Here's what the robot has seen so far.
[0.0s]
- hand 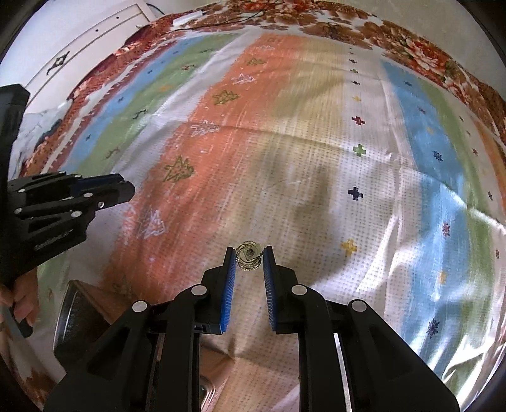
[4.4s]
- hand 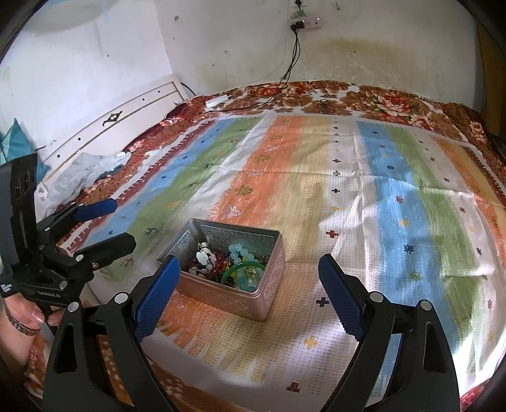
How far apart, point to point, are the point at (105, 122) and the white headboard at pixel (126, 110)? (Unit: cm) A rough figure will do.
roughly 16 centimeters

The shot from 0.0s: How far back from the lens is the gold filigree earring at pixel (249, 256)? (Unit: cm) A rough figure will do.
Depth: 12 centimeters.

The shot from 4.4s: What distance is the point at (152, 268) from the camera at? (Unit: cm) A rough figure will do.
The point at (152, 268) sits about 29 centimeters away.

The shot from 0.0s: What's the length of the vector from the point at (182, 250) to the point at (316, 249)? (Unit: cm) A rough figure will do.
Looks like 12 centimeters.

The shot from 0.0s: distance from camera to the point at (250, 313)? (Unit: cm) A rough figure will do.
Roughly 14 centimeters from the viewpoint.

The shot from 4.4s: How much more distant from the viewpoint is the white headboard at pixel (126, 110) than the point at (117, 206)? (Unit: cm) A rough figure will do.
About 40 centimeters.

